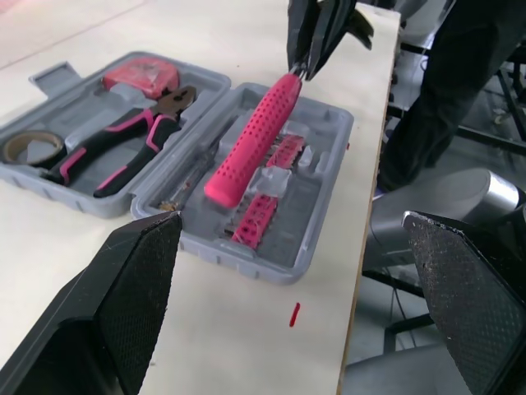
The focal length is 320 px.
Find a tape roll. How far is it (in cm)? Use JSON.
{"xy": [33, 146], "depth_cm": 23.7}
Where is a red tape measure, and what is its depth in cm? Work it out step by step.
Pixel: (140, 76)
Edges: (112, 69), (178, 83)
Apparent size = √((178 − 112)² + (83 − 69)²) = 67 px
True size ≈ 6.5 cm
Depth = focal length × true size / apparent size = 320 × 6.5 / 67 = 31.0 cm
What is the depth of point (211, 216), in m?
0.222
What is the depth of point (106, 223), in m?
0.210
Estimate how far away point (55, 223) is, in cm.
20.6
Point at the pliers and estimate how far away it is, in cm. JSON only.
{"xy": [100, 146], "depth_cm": 24.2}
